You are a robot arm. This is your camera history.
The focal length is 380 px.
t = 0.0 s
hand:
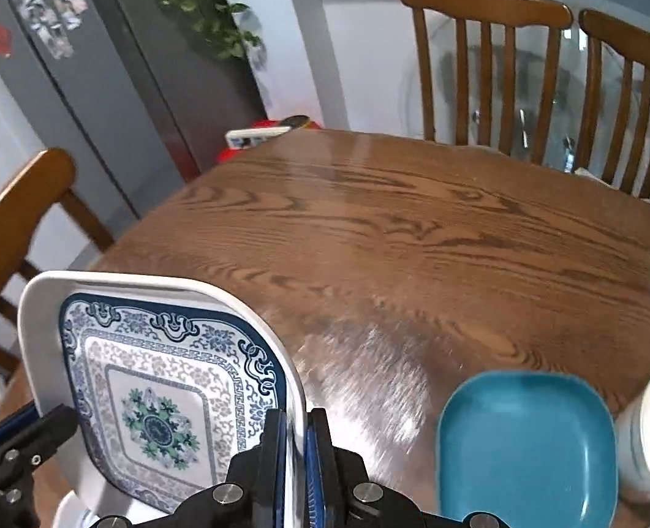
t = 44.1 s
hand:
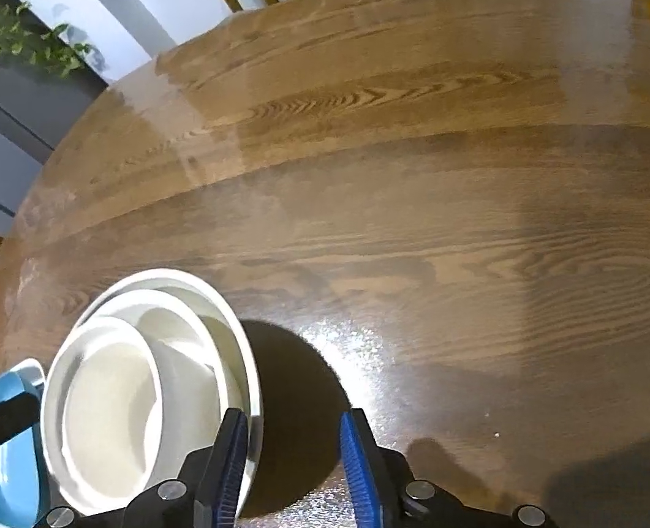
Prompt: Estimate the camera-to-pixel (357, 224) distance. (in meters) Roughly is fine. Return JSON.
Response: {"estimate_m": 0.21}

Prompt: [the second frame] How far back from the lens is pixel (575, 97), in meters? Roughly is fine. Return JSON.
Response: {"estimate_m": 0.21}

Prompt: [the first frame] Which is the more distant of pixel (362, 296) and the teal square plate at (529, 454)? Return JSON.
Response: {"estimate": "pixel (362, 296)"}

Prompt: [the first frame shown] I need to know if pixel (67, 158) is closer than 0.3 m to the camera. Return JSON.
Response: {"estimate": false}

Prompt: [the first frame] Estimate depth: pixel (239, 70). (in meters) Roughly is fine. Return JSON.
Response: {"estimate_m": 1.19}

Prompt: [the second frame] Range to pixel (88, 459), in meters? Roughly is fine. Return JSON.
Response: {"estimate_m": 0.14}

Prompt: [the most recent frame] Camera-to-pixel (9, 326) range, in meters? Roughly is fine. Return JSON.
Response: {"estimate_m": 0.32}

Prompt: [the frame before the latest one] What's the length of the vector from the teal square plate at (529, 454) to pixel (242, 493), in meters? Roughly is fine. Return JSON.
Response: {"estimate_m": 0.22}

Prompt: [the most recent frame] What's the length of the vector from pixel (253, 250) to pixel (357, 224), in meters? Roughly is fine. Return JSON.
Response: {"estimate_m": 0.07}

